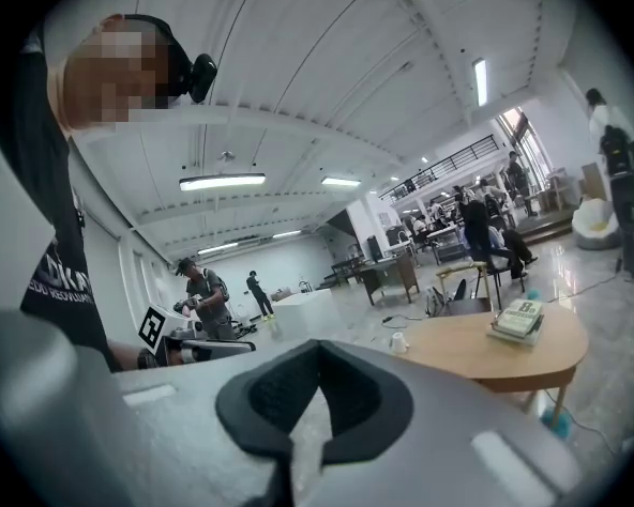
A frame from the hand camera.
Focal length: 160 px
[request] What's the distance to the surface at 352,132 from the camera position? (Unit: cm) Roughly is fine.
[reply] The depth is 232 cm.
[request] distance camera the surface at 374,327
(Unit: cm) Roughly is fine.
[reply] I'd estimate 201 cm.
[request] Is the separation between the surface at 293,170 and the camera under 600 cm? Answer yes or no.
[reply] yes
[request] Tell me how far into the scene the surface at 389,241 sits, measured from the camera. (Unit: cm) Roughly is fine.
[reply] Looks like 482 cm.
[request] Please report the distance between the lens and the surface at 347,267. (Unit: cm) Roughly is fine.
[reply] 502 cm.
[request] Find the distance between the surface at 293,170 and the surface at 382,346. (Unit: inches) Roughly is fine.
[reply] Around 125 in.
